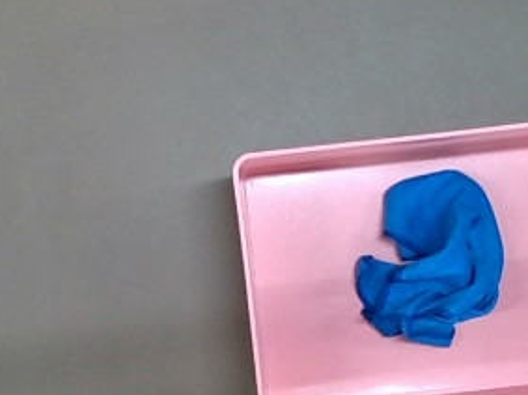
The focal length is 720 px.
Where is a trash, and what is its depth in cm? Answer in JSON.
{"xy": [430, 258], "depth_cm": 57.9}
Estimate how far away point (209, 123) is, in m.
0.633
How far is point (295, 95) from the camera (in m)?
0.629
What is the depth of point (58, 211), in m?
0.644
